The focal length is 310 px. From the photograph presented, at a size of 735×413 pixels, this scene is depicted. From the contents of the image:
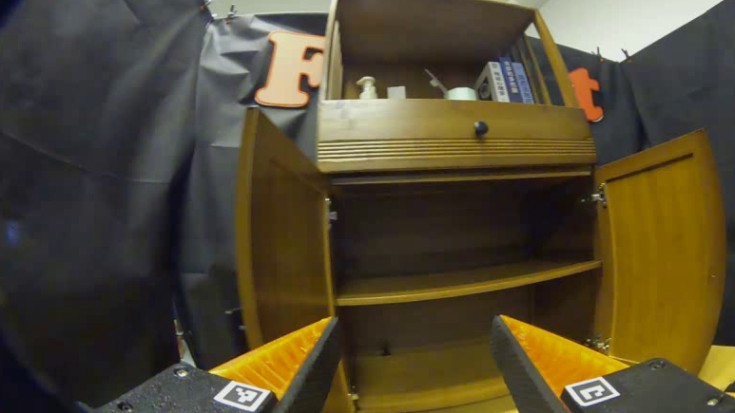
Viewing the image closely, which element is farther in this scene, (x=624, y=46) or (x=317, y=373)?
(x=624, y=46)

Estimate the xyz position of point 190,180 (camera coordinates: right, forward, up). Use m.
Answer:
(-0.422, 0.630, 0.058)

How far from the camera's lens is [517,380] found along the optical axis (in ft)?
0.300

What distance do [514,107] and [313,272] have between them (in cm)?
44.1

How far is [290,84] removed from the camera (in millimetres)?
820

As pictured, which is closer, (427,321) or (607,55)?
(427,321)

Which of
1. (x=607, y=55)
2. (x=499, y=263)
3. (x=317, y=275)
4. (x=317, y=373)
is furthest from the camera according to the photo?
(x=607, y=55)

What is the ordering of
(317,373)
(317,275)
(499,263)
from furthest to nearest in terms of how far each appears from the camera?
1. (499,263)
2. (317,275)
3. (317,373)

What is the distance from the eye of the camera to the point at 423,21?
0.654 metres

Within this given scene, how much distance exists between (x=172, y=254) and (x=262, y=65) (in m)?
0.658

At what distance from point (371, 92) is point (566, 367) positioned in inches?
29.74

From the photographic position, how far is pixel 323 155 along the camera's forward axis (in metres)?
0.446

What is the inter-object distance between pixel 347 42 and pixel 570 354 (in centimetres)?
92.5

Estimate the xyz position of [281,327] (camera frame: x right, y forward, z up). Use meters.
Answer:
(-0.078, 0.241, -0.120)

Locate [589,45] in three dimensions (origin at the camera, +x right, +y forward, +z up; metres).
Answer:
(1.216, 1.131, 1.027)

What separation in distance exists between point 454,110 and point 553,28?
1892 millimetres

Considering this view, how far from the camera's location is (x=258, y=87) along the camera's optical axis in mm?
787

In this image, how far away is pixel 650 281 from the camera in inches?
12.86

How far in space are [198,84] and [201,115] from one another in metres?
0.117

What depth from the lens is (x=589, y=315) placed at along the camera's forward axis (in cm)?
49.4

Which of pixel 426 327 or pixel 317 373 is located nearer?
pixel 317 373

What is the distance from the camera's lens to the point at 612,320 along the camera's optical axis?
1.358ft

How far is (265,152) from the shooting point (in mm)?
239
